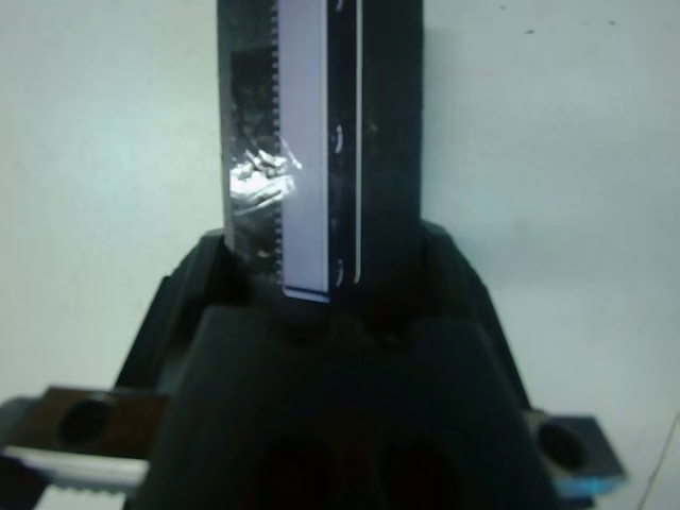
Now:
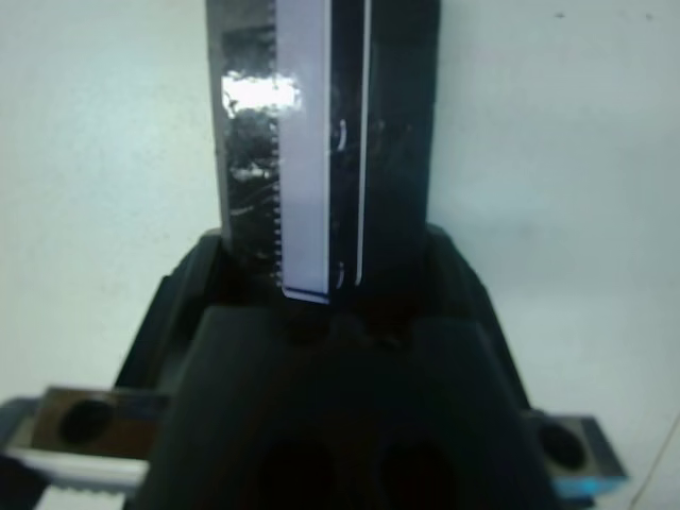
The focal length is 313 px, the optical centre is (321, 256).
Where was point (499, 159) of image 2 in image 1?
[486, 157]
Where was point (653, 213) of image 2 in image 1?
[635, 194]
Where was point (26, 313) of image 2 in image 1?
[83, 316]
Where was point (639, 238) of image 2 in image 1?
[623, 218]
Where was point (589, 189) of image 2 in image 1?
[570, 177]
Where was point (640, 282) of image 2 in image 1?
[630, 258]
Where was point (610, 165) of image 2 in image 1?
[587, 154]
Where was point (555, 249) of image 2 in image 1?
[545, 232]
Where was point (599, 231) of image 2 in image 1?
[585, 213]
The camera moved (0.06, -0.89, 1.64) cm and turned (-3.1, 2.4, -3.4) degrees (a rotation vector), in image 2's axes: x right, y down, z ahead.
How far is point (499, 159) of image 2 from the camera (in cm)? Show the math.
Same point in image 1: (486, 157)
Lens distortion: small
Without the rotation = (486, 157) rotated by (3.1, -2.4, 3.4) degrees = (478, 150)
Shift in x = 478 − 499 = -21 px
Pixels from centre = 478 − 321 = 157 px
Depth = (focal length × move right − pixels from centre × move ahead) / shift = (313 × 0.06 − 157 × 1.64) / (-21) = (18.78 − 257.48) / (-21) = -238.7 / (-21) = 11.4 cm
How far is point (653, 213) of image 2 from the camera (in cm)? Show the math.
Same point in image 1: (635, 194)
Lens distortion: too large to triangulate
Estimated depth ≈ 11.8 cm
